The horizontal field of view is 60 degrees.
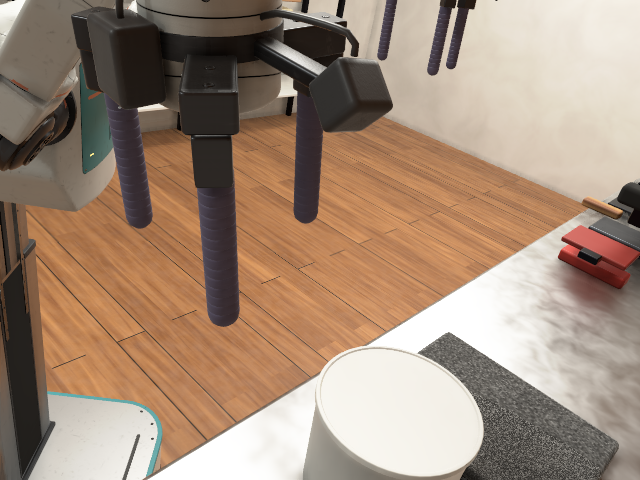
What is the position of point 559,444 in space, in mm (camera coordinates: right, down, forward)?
(398, 340, 920)

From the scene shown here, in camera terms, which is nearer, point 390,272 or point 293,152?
point 390,272

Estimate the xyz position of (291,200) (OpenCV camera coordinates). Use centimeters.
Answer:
(-18.9, -26.2, 368.2)

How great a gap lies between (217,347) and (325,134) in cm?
300.3

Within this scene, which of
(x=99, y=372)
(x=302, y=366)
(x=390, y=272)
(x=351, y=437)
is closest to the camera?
(x=351, y=437)

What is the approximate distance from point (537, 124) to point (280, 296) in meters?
3.10

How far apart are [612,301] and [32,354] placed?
1.45m

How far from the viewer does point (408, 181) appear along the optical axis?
434.5 centimetres

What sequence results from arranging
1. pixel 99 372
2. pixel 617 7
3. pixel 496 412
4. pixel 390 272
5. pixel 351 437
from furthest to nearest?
pixel 617 7 > pixel 390 272 > pixel 99 372 > pixel 496 412 > pixel 351 437

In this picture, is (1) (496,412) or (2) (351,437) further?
(1) (496,412)

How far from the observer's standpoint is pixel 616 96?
423.9cm

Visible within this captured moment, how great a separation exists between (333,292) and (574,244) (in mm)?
1541

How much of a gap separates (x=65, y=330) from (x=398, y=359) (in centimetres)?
187.4

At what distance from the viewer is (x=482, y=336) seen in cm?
118.1

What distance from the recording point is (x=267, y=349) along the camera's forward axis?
238.8cm

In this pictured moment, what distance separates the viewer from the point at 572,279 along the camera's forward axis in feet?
4.83

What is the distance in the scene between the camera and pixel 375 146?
491.9 centimetres

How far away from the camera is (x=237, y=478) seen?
783 mm

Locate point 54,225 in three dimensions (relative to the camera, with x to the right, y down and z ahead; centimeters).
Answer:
(-139.8, -7.6, 292.0)

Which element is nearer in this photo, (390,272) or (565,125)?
(390,272)

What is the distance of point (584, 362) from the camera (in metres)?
1.17

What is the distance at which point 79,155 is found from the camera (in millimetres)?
930

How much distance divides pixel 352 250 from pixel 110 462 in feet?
6.51
